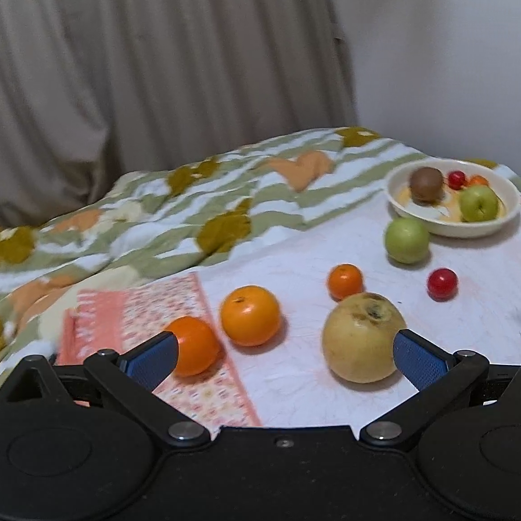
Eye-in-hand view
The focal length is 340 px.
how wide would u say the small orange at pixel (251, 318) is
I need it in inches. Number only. 2.1
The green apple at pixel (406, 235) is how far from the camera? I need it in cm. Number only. 34.1
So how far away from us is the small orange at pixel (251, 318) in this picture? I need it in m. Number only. 0.292
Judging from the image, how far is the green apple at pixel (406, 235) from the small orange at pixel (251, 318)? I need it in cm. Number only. 18.3
